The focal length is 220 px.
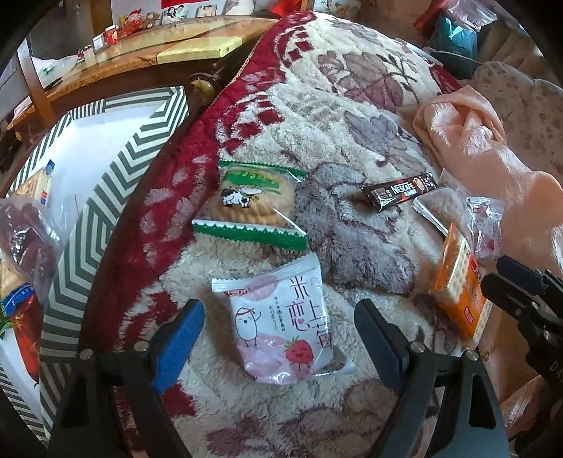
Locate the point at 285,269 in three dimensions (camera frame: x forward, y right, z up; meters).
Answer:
(0.128, 0.004, -0.015)

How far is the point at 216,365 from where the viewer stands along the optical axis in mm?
110

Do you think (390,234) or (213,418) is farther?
(390,234)

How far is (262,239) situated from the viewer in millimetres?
121

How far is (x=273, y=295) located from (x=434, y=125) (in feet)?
1.200

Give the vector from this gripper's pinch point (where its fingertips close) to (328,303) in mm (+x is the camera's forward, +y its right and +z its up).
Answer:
(1, 32, -4)

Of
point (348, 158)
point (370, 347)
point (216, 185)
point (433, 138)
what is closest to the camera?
point (370, 347)

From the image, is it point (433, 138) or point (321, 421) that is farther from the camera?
point (433, 138)

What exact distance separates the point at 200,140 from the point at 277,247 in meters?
0.150

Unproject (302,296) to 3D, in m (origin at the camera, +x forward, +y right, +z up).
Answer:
(0.114, 0.013, -0.029)

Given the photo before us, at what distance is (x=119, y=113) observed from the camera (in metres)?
0.172

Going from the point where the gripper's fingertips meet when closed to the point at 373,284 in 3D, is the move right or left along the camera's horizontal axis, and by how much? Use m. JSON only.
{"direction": "right", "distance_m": 0.065}

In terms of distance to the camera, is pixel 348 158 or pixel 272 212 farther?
pixel 348 158

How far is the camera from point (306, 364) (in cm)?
9.6

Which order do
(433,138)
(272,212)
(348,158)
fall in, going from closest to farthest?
1. (272,212)
2. (348,158)
3. (433,138)

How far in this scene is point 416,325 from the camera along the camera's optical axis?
13.5cm

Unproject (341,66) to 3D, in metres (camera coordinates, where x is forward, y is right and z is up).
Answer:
(0.277, 0.113, 0.314)

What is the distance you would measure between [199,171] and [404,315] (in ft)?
0.671

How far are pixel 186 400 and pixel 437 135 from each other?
0.435 meters

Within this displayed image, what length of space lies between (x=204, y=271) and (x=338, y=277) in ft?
0.286

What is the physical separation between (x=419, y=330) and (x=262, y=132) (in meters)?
0.229

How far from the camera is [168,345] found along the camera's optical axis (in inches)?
2.80

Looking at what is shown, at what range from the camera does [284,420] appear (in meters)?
0.098

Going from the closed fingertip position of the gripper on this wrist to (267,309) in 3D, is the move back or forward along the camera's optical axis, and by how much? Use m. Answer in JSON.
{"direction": "back", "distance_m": 0.022}

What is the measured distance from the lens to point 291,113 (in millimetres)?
218

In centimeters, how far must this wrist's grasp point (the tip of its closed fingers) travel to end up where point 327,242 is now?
4.8

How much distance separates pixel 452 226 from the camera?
0.140m
